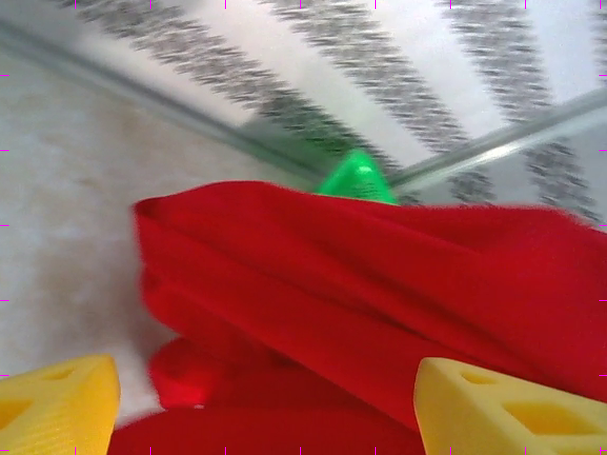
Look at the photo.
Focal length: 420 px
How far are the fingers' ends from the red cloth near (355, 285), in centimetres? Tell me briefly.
Measured at the fingertips, my distance to the red cloth near (355, 285) is 11 cm.

